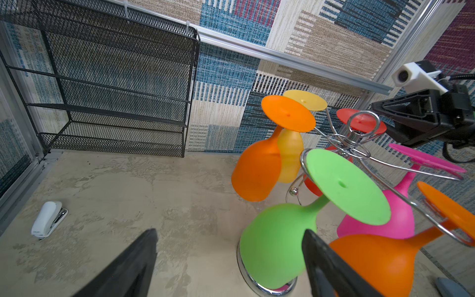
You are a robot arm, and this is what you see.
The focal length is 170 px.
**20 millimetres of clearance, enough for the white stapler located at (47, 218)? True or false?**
false

